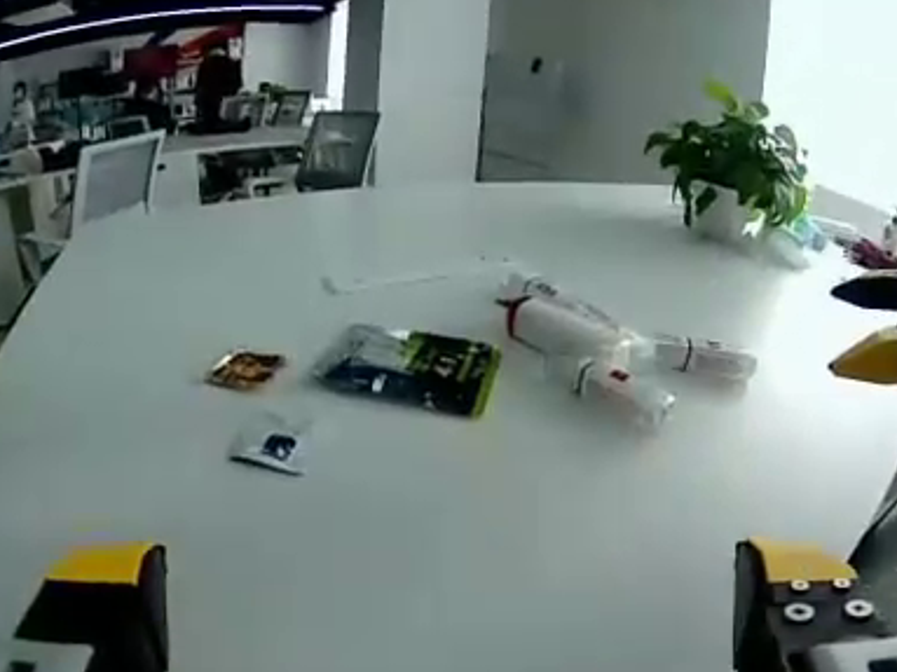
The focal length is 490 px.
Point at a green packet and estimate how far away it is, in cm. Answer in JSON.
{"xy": [404, 366], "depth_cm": 44.7}
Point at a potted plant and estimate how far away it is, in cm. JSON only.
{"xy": [736, 167], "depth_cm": 89.8}
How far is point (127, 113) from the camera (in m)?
3.338
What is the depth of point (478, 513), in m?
0.300
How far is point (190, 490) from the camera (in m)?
0.290
